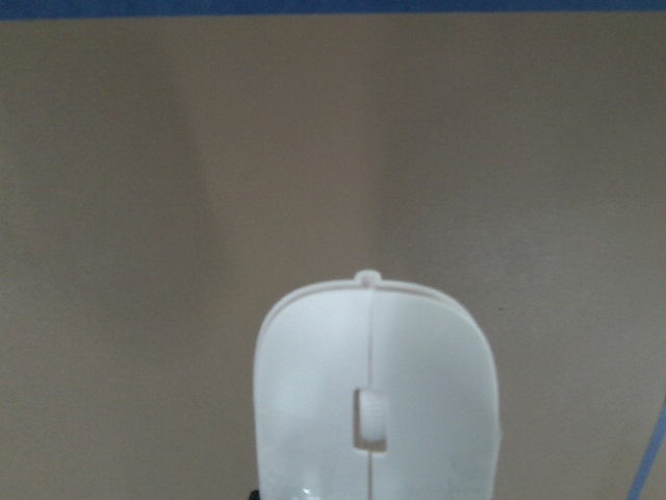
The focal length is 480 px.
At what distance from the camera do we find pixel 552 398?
0.940ft

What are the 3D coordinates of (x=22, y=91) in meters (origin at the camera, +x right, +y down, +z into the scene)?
(-0.107, -0.055, 0.166)

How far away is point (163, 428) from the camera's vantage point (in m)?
0.243

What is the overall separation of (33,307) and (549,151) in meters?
0.236

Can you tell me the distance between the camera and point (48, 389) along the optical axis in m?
0.223

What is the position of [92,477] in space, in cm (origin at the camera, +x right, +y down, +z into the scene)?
(-12.5, 11.7, 25.1)

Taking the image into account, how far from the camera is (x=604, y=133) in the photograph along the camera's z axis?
0.221 metres

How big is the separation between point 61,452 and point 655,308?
12.87 inches

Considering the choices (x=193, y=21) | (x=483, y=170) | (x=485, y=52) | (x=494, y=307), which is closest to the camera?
(x=193, y=21)

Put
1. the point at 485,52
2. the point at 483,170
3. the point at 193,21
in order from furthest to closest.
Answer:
the point at 483,170 → the point at 485,52 → the point at 193,21

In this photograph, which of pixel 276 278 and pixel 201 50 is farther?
pixel 276 278

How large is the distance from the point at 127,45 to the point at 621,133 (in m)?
0.213

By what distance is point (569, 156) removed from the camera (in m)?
0.223

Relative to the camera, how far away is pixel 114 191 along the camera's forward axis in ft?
0.609

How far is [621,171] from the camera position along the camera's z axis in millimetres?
231

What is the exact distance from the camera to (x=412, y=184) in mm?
210

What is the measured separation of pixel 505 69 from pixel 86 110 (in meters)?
0.164

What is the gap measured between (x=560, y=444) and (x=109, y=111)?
1.026 feet

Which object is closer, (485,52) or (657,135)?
(485,52)

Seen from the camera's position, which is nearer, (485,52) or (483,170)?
(485,52)

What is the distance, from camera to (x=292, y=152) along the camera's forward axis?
19.2cm

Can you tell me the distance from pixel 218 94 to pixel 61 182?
0.221 feet

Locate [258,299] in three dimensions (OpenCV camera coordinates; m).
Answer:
(-0.033, 0.021, 0.217)
